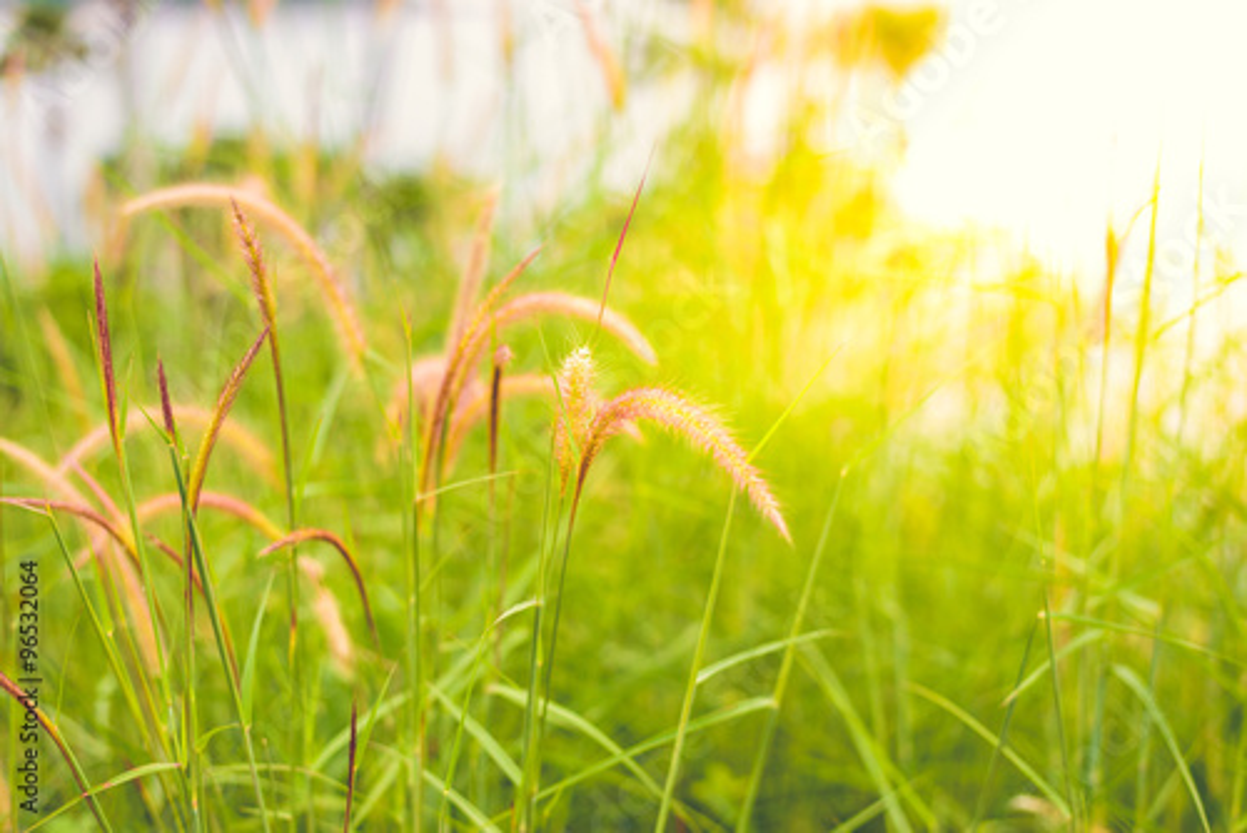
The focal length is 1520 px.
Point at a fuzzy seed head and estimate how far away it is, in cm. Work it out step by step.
Pixel: (692, 432)
Opposite edges: (604, 405), (786, 524)
Size in the image = sqrt((786 - 604)**2 + (524 - 405)**2) = 217 px
True size ~ 12.0 cm
Distance = focal length * true size / size in the image = 1520 * 12.0 / 217 = 84.1 cm
